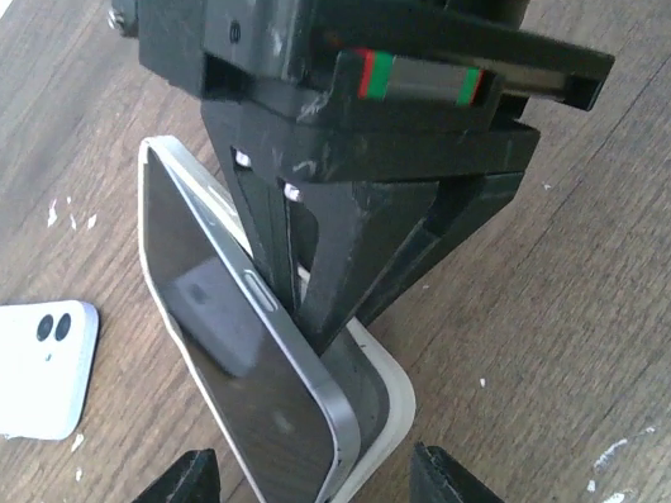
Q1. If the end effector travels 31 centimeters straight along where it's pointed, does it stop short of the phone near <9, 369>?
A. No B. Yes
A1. A

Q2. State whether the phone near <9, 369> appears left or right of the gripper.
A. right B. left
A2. B

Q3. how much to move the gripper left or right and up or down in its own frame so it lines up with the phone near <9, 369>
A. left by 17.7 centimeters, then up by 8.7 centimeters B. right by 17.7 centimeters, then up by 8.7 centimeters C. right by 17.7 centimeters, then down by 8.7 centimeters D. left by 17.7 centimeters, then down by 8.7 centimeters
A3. D

